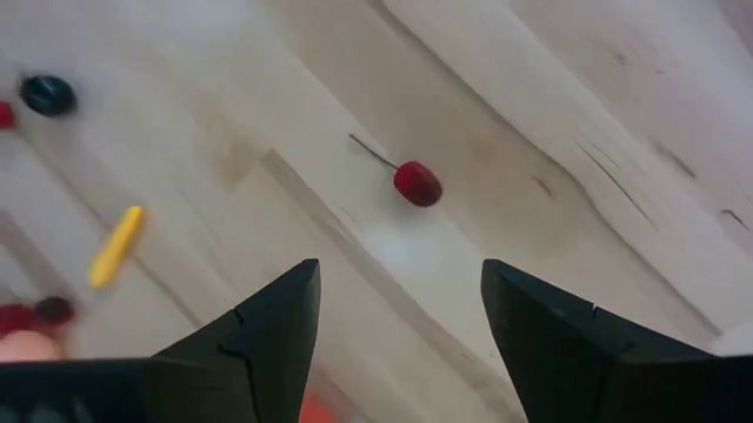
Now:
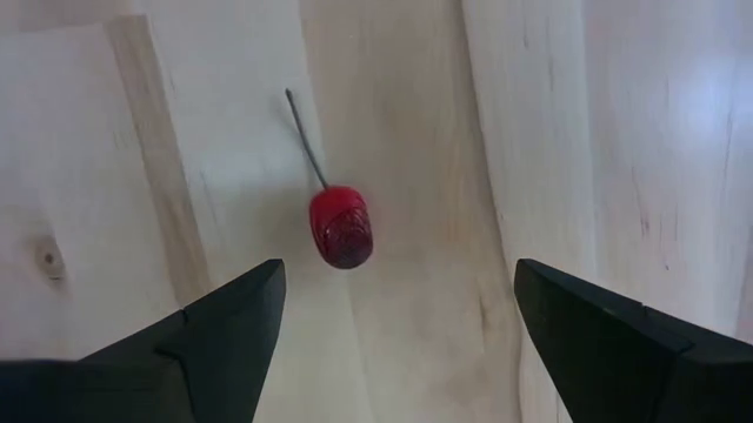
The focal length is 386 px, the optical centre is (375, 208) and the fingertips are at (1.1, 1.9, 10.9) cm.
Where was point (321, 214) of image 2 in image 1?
[401, 183]
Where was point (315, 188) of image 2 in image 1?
[392, 172]
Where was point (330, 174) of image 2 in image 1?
[394, 159]
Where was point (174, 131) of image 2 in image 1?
[311, 189]
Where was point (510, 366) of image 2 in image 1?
[586, 205]
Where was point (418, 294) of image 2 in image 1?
[491, 197]
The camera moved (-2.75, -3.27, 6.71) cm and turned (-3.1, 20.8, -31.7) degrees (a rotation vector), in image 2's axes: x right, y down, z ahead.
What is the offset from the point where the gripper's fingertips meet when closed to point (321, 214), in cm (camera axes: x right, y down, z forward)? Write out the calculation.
Match in image 1: (401, 183)
Lens distortion: small
Corrected for the turn = (401, 183) rotated by (3.1, -20.8, 31.7) degrees = (280, 141)
Parallax in y = 141 - 214 = -73 px
Pixels from centre = 141 - 208 = -67 px
Depth = (focal length * move down - pixels from centre * move ahead) / parallax = (386 * (-3.27) - (-67) * 6.71) / (-73) = (-1262.22 - (-449.57)) / (-73) = -812.65 / (-73) = 11.1 cm
Right of the camera = (x - centre x) * depth / focal length = (321 - 375) * 11.1 / 386 = -1.6 cm
Down from the camera = (y - centre y) * depth / focal length = (214 - 208) * 11.1 / 386 = 0.2 cm
From the fingertips = (right, down, depth) - fingertips = (-1.6, 0.2, 11.1) - (1.1, 1.9, 10.9) = (-2.7, -1.7, 0.2) cm
Between the fingers? maybe
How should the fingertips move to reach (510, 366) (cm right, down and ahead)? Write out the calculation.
Match in image 1: (586, 205)
Lens distortion: small
Corrected for the turn = (586, 205) rotated by (3.1, -20.8, 31.7) degrees = (414, 250)
Parallax in y = 250 - 366 = -116 px
Pixels from centre = 250 - 208 = 42 px
Depth = (focal length * move down - pixels from centre * move ahead) / parallax = (386 * (-3.27) - 42 * 6.71) / (-116) = (-1262.22 - 281.82) / (-116) = -1544.04 / (-116) = 13.3 cm
Right of the camera = (x - centre x) * depth / focal length = (510 - 375) * 13.3 / 386 = 4.7 cm
Down from the camera = (y - centre y) * depth / focal length = (366 - 208) * 13.3 / 386 = 5.4 cm
From the fingertips = (right, down, depth) - fingertips = (4.7, 5.4, 13.3) - (1.1, 1.9, 10.9) = (3.6, 3.5, 2.4) cm
Between the fingers? no
